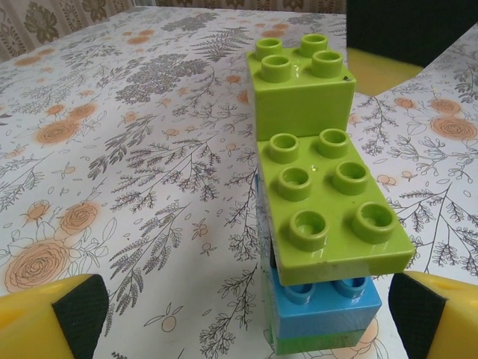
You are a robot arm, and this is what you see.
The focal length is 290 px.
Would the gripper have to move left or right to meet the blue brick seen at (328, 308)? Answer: right
